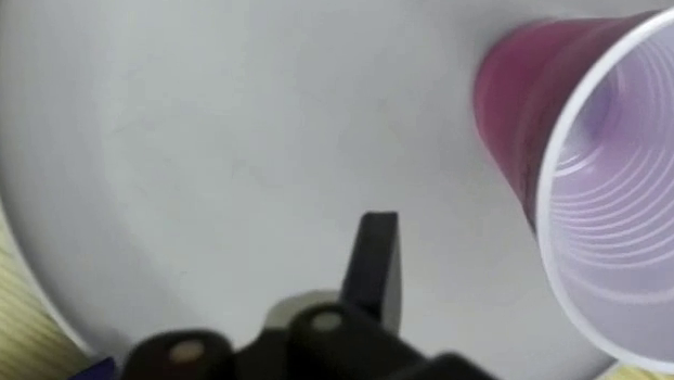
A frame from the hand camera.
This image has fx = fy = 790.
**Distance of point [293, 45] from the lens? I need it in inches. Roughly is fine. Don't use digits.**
Eleven inches.

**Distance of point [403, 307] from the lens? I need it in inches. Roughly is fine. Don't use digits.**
Twelve inches.

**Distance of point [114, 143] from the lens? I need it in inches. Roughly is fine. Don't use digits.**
Eleven inches.

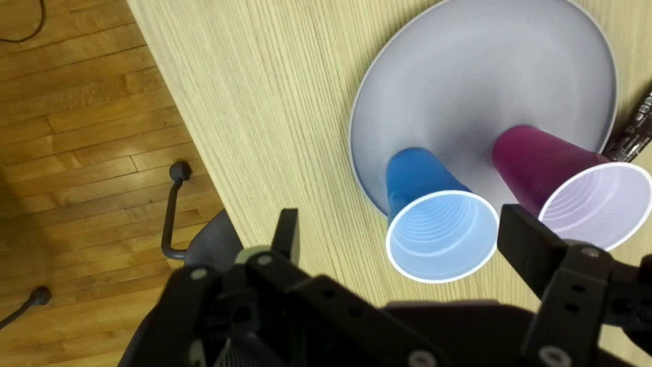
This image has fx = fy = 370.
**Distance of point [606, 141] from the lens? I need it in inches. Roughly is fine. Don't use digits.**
Fifteen inches.

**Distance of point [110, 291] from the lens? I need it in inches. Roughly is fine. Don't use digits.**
Fifty-six inches.

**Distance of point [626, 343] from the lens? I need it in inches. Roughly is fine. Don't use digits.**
Twenty-one inches.

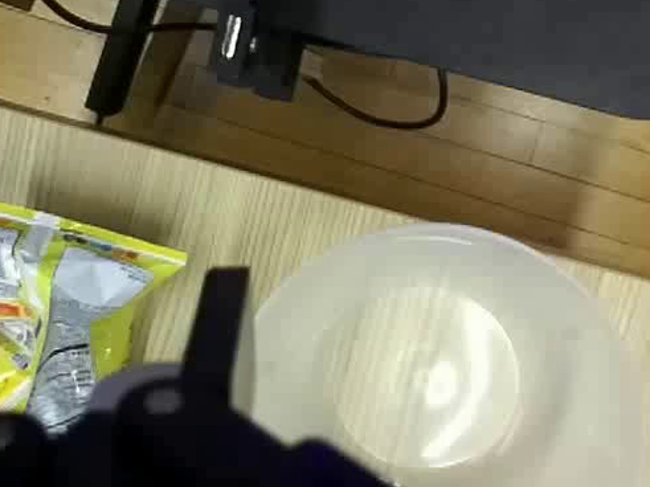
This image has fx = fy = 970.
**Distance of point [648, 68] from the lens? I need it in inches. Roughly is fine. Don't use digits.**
Eighteen inches.

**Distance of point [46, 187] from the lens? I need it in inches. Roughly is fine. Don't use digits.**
Twenty-one inches.

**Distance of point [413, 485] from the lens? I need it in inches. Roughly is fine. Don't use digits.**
Twenty-two inches.

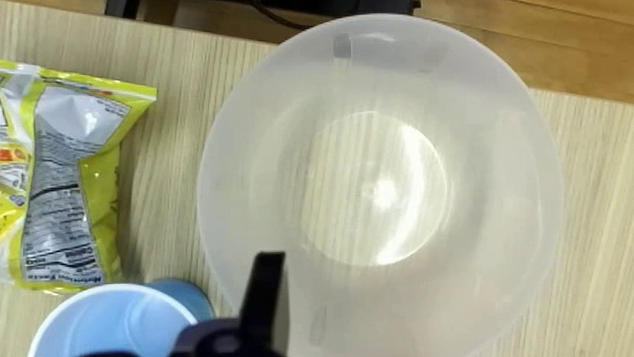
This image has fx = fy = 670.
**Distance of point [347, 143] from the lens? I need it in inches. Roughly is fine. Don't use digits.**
Eighteen inches.

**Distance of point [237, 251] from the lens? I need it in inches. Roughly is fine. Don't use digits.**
Sixteen inches.

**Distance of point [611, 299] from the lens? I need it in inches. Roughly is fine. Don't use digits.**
Eighteen inches.

